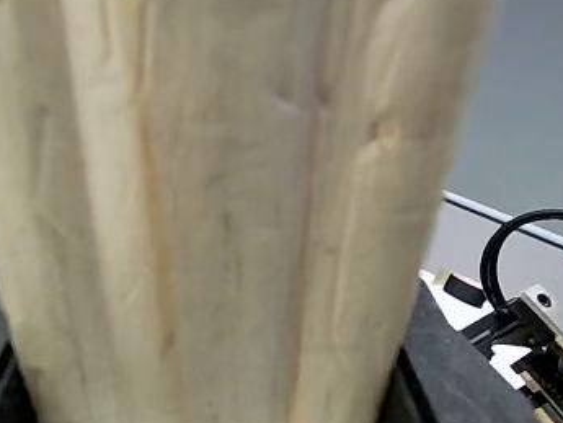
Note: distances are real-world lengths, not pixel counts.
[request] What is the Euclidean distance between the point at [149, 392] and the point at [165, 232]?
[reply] As the crow flies, the point at [149, 392] to the point at [165, 232] is 0.022 m.
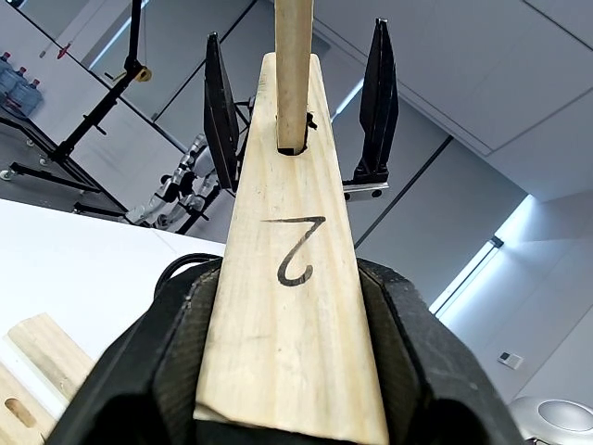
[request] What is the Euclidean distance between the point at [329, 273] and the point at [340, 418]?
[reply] As the crow flies, the point at [329, 273] to the point at [340, 418] is 0.036 m.
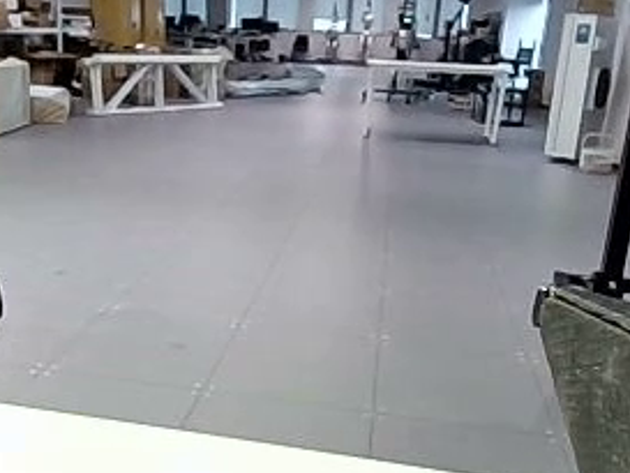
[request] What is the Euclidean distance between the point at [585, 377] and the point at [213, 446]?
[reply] As the crow flies, the point at [585, 377] to the point at [213, 446] is 0.425 m.
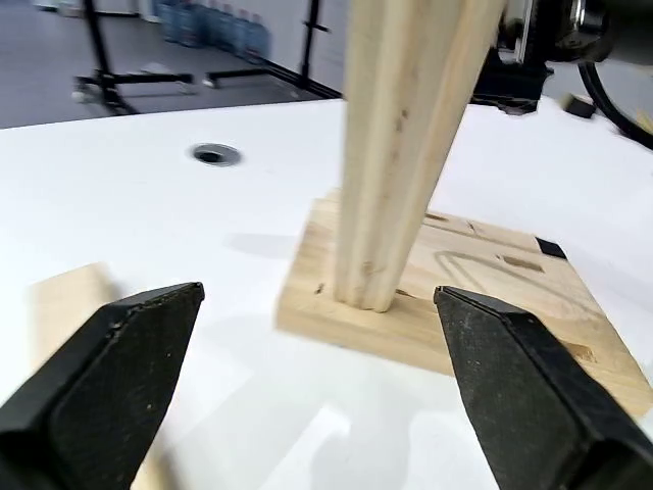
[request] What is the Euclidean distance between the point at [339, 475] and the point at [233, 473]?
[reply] As the crow flies, the point at [339, 475] to the point at [233, 473] is 0.049 m.
